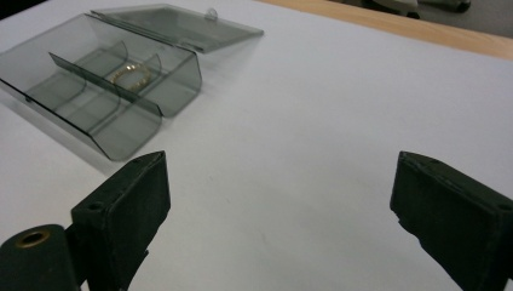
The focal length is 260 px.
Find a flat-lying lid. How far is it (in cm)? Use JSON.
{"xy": [189, 29], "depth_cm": 35.9}
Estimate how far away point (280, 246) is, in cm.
18.0
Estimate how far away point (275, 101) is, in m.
0.270
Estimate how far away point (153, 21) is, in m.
0.380
